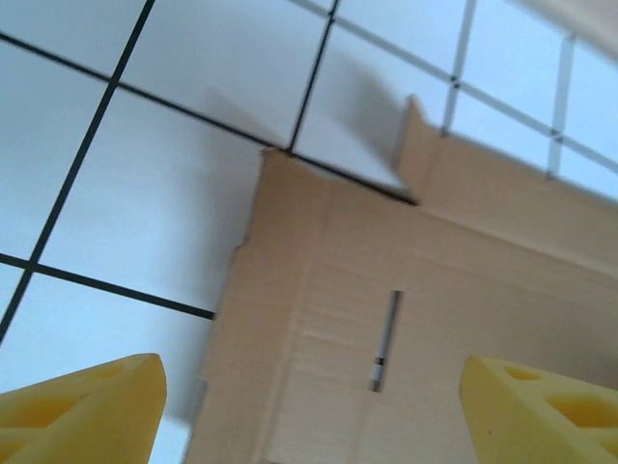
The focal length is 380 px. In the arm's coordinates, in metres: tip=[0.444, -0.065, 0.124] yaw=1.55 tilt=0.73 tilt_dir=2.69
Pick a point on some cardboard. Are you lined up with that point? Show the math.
Cardboard: at (463, 272)
Going straight down, the gripper lands at: (234, 338)
Offset right in the image ~ 0.149 m
Offset up in the image ~ 0.039 m
Image right, in the arm's axes = (cos(yaw), sin(yaw)) = (cos(1.55), sin(1.55)) = (0.021, 1.000)
Image up, in the arm's axes = (-sin(yaw), cos(yaw)) = (-1.000, 0.021)
Move = offset right * image right + offset up * image up = 0.149 * (0.021, 1.000) + 0.039 * (-1.000, 0.021) = (-0.036, 0.150) m
New position = tip + move = (0.444, -0.065) + (-0.036, 0.150) = (0.408, 0.085) m
Length of the move = sqrt((-0.036)**2 + 0.150**2) = 0.154 m
Lined up (within 0.02 m)? 0.154 >= 0.02, so no
